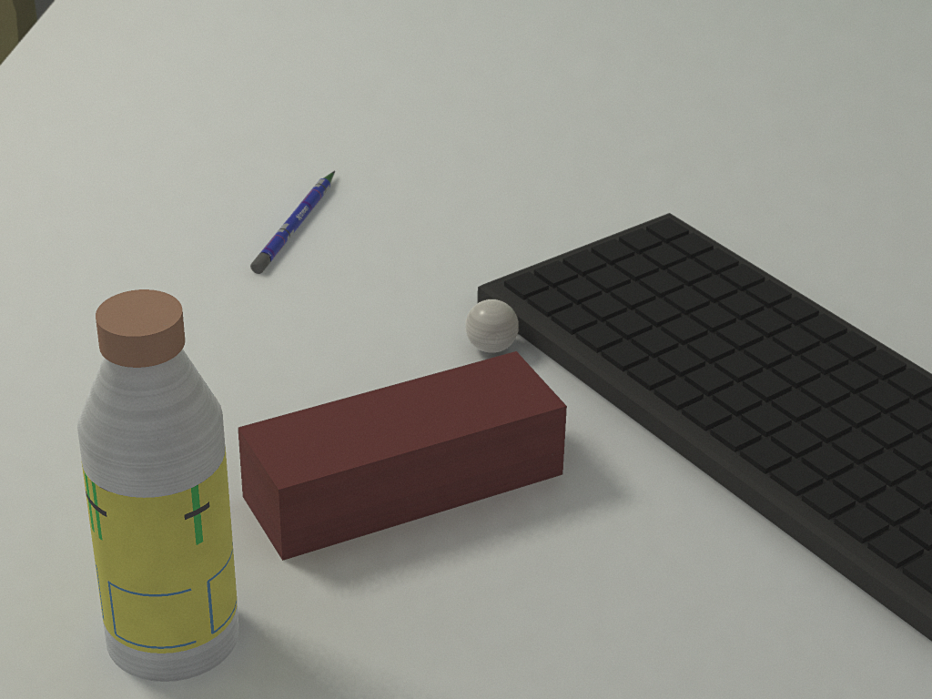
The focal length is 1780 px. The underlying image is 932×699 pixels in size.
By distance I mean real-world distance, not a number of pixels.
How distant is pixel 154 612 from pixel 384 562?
0.115m

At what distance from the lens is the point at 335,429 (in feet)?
2.485

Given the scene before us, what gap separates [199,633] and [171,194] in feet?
1.251

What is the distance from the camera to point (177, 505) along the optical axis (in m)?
0.640

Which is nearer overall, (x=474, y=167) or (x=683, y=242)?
(x=683, y=242)

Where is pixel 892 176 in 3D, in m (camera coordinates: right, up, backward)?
(0.247, 0.100, -1.030)

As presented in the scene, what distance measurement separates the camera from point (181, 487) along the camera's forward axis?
25.04 inches

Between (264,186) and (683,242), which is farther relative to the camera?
(264,186)

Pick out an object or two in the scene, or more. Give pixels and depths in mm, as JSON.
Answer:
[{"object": "block", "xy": [400, 453], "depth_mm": 744}, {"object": "ball", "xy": [491, 326], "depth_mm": 857}]

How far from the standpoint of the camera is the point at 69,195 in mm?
996

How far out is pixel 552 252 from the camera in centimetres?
95.3

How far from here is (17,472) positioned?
790 millimetres

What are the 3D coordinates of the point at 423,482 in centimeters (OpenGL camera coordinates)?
(-1.8, -5.7, -75.8)

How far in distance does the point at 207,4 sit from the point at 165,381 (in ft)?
2.123

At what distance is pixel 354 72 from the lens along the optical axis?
113.2cm

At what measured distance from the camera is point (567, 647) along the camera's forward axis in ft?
2.311

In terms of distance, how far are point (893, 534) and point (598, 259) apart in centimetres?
24.1

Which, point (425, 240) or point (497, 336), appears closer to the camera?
point (497, 336)
